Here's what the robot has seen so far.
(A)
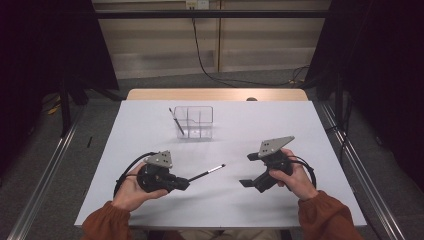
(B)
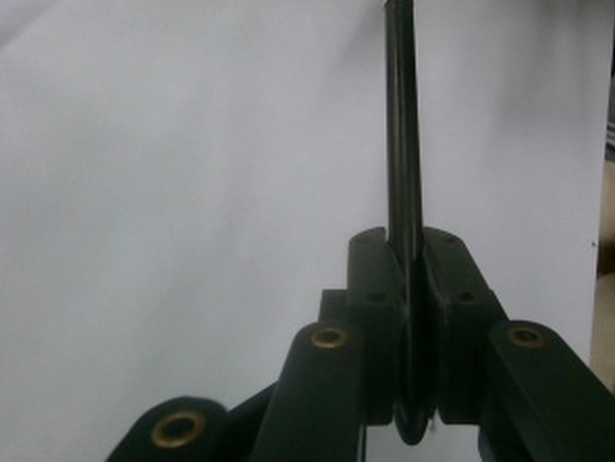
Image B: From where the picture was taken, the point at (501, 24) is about 27.8 centimeters away.
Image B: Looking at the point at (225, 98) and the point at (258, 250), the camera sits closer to the point at (258, 250).
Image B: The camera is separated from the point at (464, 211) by 20.1 centimeters.
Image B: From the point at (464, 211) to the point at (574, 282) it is 5.8 centimeters.
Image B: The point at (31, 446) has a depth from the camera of 14.1 centimeters.
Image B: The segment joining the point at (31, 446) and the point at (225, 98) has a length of 15.4 centimeters.
